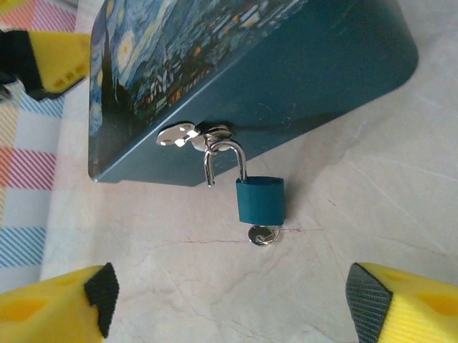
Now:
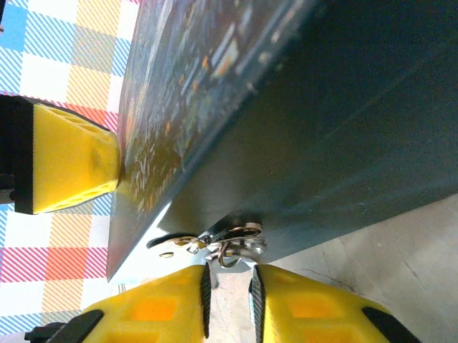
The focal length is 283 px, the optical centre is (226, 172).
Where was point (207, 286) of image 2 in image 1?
on the gripper
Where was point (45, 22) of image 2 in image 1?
out of view
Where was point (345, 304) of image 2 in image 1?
on the gripper
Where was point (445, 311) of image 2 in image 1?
[352, 218]
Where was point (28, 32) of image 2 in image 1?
out of view
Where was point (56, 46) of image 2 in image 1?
out of view
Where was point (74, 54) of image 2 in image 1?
out of view
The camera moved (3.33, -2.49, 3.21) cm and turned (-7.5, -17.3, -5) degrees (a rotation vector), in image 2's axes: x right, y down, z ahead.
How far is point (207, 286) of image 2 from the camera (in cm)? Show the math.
In image 1: it moves with the camera, so can't triangulate
Estimated depth ≈ 8.5 cm
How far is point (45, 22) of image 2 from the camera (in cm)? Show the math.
In image 1: out of view, so can't triangulate
Estimated depth ≈ 59.7 cm
